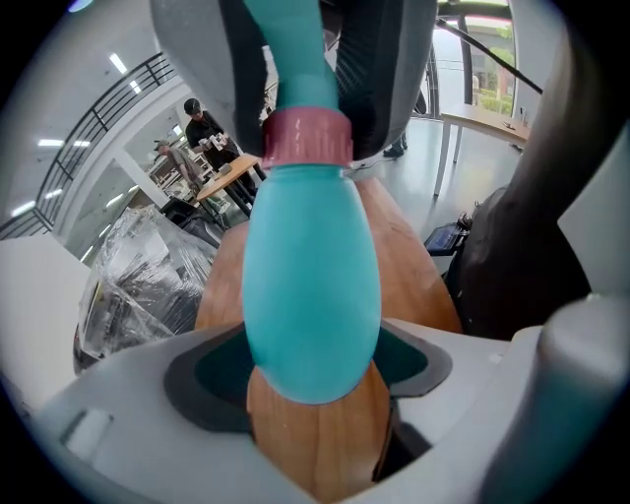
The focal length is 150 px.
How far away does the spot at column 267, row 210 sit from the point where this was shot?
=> 2.1 inches
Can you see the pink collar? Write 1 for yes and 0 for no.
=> 1
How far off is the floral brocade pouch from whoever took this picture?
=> Not in the image
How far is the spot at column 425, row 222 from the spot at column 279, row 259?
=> 54.4 inches
